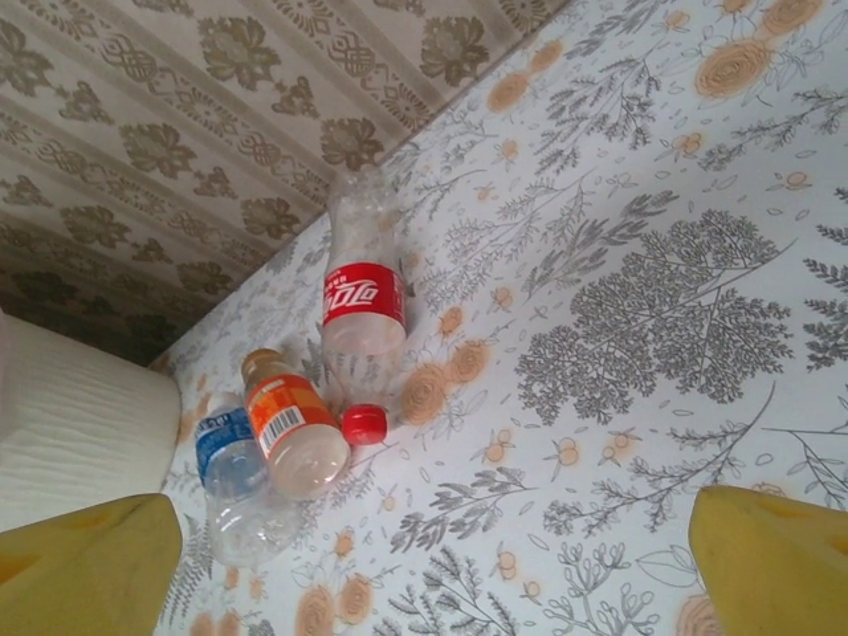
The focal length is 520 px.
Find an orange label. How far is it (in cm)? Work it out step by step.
Pixel: (284, 404)
Opposite edges: (252, 425), (316, 395)
Apparent span = √((316 − 252)² + (425 − 395)²) = 71 px
True span ≈ 5.3 cm
Depth = focal length × true span / apparent span = 520 × 5.3 / 71 = 38.8 cm
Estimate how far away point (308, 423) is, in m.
0.36
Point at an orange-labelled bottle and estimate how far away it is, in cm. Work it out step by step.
Pixel: (305, 447)
Opposite edges: (257, 439), (323, 403)
Apparent span = √((323 − 257)² + (439 − 403)²) = 75 px
True span ≈ 5.3 cm
Depth = focal length × true span / apparent span = 520 × 5.3 / 75 = 36.7 cm
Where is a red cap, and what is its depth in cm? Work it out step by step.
Pixel: (363, 420)
Opposite edges: (342, 424), (387, 424)
Apparent span = 387 − 342 = 45 px
True span ≈ 3.0 cm
Depth = focal length × true span / apparent span = 520 × 3.0 / 45 = 34.7 cm
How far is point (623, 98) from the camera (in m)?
0.35
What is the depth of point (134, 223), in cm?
59.4
